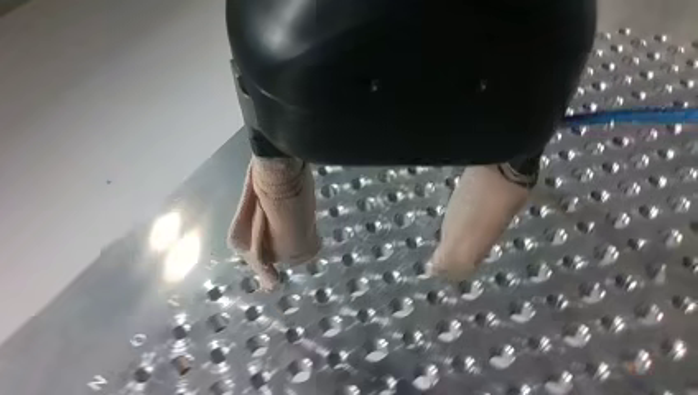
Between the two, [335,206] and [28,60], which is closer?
[335,206]

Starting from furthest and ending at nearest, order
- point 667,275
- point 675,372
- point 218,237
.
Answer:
1. point 218,237
2. point 667,275
3. point 675,372

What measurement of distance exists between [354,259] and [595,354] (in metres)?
0.10

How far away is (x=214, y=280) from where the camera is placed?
0.21 meters

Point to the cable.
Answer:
[626,116]

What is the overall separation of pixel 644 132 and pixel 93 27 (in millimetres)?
380

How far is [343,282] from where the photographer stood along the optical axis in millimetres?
206

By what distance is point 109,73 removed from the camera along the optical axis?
33.4 cm

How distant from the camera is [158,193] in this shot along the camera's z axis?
252mm

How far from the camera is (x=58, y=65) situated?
1.141 ft

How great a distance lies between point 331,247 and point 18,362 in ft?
0.43

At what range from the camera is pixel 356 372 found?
0.18 m

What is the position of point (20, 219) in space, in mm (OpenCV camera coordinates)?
(-166, 3, 249)

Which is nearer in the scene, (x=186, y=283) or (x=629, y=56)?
(x=186, y=283)

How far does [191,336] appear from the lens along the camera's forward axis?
195 mm

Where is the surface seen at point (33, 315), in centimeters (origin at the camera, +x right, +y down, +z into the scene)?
(-13.4, 4.3, 21.0)

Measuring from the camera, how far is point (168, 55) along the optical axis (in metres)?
0.34

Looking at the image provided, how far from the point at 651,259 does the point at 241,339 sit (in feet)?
0.54
